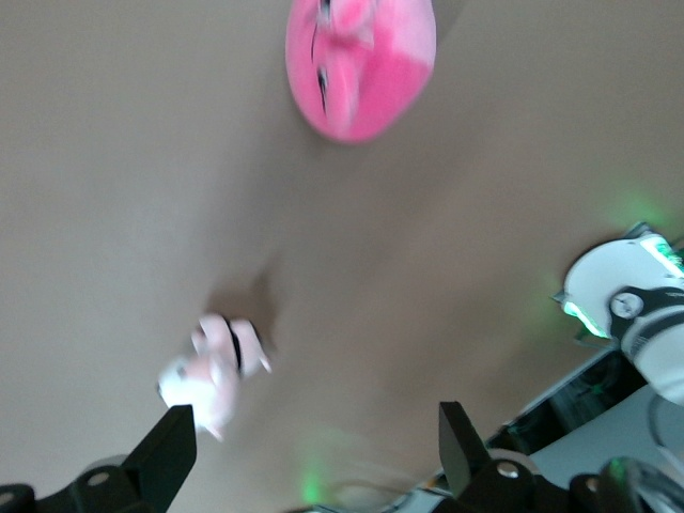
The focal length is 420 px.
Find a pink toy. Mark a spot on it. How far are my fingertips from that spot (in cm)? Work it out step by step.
Where the fingertips would meet: at (317, 408), depth ≈ 16.4 cm
Pink toy: at (359, 56), depth ≈ 34.7 cm
Forward = object depth - fingertip depth = 34.7 - 16.4 = 18.3 cm
Right of the fingertips ≈ 2.3 cm
Down from the fingertips ≈ -23.0 cm
Straight-line distance = √(forward² + right² + down²) = √(18.3² + 2.3² + (-23.0)²) = 29.5 cm
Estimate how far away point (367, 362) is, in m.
0.805
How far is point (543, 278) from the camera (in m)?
0.706
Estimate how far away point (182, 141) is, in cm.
53.6
